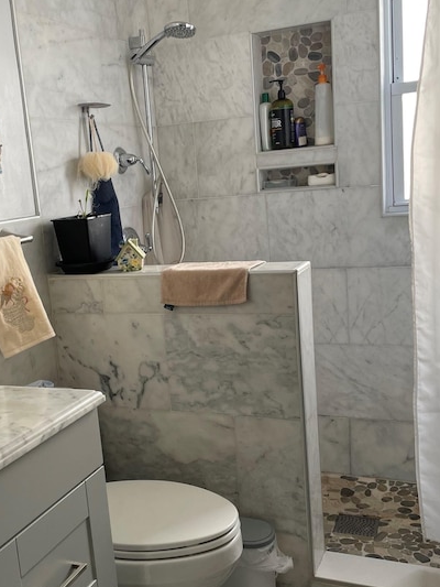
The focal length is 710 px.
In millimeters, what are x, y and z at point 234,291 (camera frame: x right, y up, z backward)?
(41, 6, -2040)

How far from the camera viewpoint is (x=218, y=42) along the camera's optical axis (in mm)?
2979

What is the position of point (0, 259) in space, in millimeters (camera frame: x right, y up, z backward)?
(-602, 93, -1934)

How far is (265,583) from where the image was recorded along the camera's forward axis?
2083mm

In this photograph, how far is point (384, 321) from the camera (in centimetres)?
290

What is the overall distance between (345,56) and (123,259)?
124cm

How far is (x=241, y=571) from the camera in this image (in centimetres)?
207

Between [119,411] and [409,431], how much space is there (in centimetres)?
129

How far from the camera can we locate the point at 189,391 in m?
2.17

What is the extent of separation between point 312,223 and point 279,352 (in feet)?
3.39

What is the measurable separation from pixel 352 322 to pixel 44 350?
1.29m

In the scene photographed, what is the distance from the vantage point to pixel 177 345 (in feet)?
7.08

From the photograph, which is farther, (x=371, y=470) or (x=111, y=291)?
(x=371, y=470)

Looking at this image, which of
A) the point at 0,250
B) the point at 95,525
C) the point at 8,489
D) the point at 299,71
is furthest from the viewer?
the point at 299,71

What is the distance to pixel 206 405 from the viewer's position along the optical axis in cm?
216

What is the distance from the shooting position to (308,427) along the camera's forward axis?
6.93 feet

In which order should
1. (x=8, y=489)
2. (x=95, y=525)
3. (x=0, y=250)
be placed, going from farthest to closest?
1. (x=0, y=250)
2. (x=95, y=525)
3. (x=8, y=489)

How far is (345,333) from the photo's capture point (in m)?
2.97

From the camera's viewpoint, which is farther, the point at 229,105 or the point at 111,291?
the point at 229,105

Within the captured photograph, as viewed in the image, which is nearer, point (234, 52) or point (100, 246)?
point (100, 246)

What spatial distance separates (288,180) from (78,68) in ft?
3.25

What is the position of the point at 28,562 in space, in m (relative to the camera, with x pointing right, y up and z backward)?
(-0.36, -0.50, -1.31)

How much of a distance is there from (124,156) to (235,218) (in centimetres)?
56
